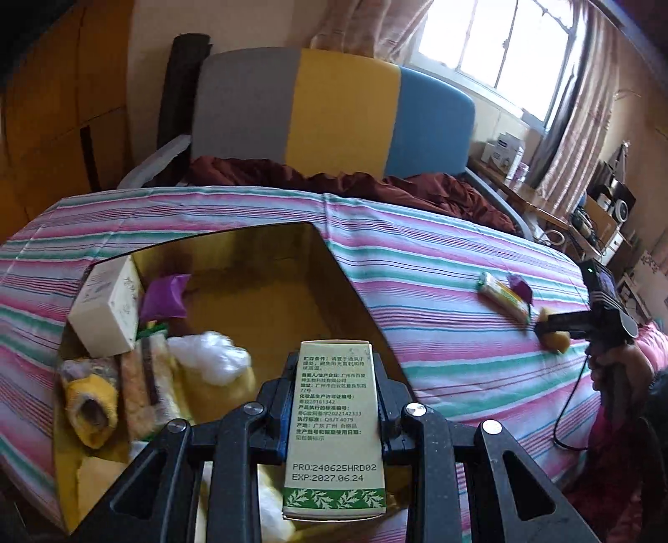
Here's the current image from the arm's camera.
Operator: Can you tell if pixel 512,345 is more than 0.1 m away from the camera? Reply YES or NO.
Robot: YES
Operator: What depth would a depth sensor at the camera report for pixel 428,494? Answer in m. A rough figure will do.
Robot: Roughly 0.04 m
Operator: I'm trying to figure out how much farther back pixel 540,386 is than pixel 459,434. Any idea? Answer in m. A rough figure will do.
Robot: Roughly 0.17 m
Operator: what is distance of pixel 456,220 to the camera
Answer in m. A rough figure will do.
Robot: Roughly 0.49 m
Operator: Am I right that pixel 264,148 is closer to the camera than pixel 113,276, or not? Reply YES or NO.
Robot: NO
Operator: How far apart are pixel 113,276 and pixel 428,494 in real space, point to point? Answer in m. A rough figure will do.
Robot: Roughly 0.26 m
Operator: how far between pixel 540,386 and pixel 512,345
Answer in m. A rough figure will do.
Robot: Roughly 0.07 m
